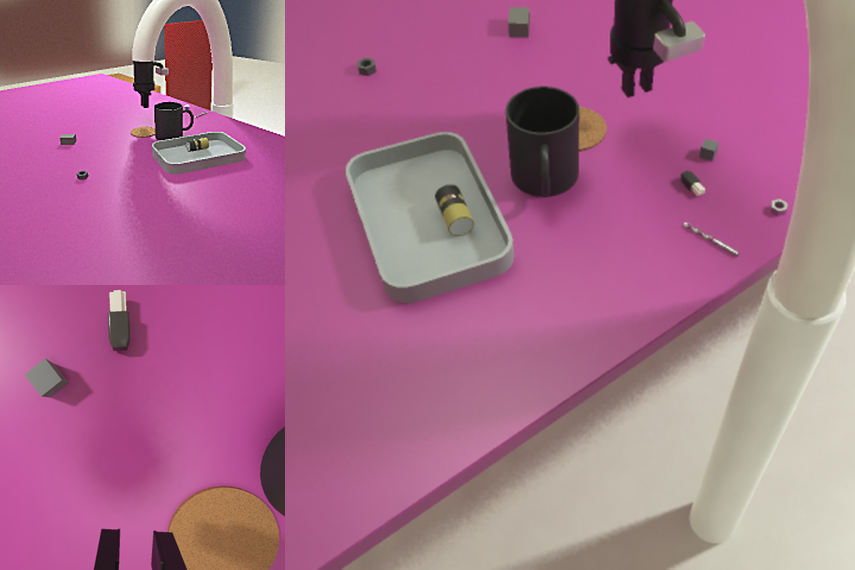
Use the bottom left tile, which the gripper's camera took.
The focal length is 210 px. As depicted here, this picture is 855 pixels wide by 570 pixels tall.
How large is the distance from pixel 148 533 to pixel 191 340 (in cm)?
16.2

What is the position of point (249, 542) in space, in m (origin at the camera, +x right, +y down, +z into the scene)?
(0.088, 0.096, 0.186)

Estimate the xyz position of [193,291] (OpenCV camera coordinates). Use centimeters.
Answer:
(3.9, -10.5, 16.8)

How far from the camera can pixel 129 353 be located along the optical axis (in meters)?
0.17

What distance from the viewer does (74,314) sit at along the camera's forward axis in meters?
0.16

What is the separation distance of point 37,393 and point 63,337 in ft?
0.16

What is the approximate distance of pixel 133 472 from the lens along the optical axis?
0.18 m

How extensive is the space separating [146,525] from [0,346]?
0.617ft

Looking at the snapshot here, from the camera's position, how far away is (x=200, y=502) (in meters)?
0.18

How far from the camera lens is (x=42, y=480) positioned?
17.2 cm

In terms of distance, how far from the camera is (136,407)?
0.566 ft

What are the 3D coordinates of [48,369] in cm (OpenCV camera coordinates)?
(-6.6, -4.1, 14.6)

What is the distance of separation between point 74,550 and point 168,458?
0.11 m

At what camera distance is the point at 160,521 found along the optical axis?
7.19 inches

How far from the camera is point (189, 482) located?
18.2 cm

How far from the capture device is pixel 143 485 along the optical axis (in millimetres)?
179

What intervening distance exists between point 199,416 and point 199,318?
2.98 inches
